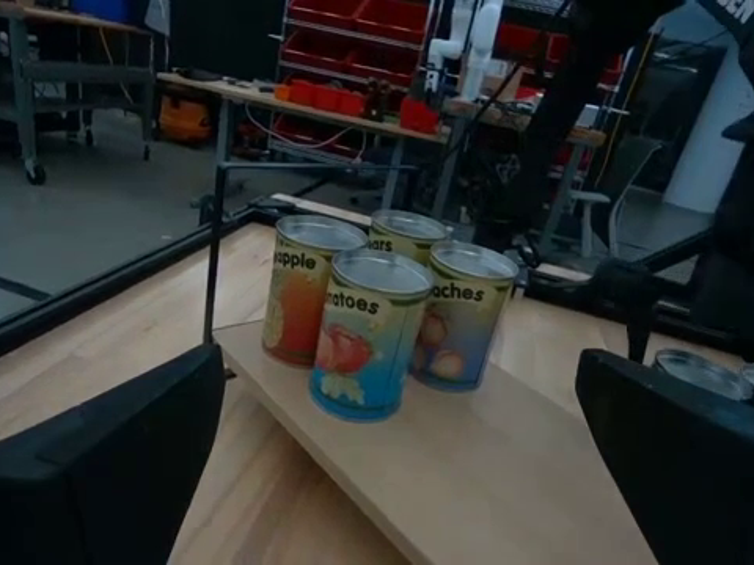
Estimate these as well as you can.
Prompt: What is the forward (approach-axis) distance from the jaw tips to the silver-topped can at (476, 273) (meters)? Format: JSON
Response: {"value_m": 0.242}

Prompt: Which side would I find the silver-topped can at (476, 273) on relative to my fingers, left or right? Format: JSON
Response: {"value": "right"}

